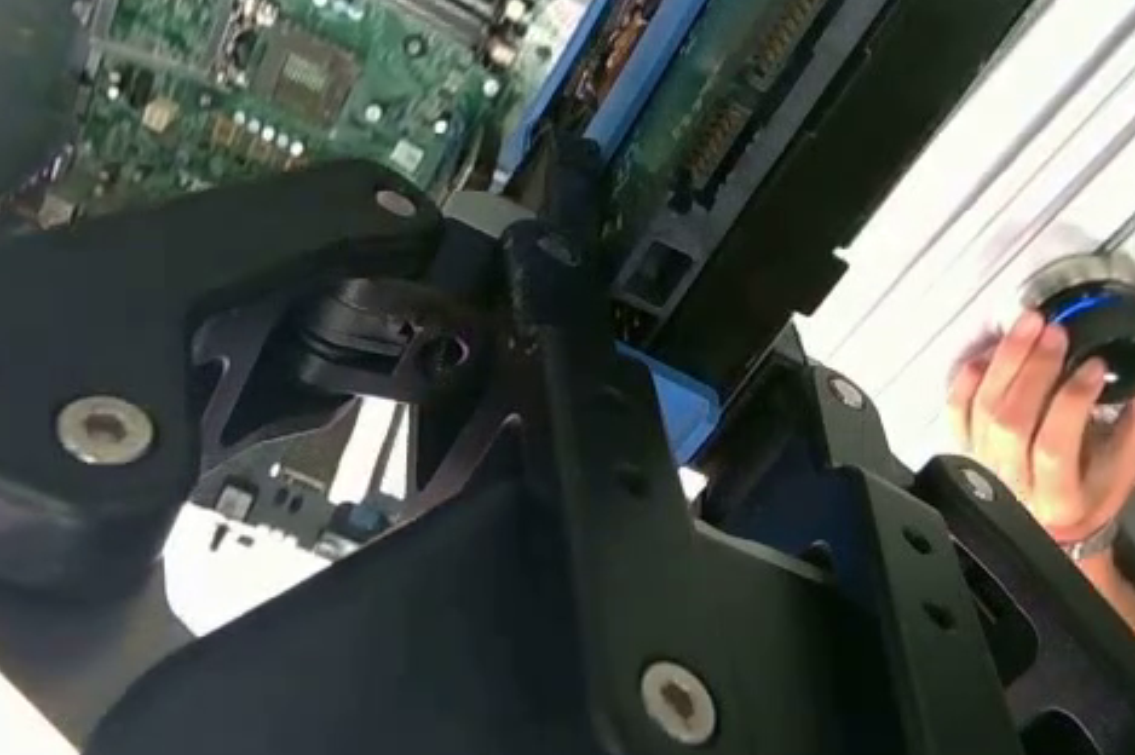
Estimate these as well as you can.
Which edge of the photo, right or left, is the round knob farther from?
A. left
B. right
A.
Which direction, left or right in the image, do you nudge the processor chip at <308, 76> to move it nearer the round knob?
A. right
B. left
A.
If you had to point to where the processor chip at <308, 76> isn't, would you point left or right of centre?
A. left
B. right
B.
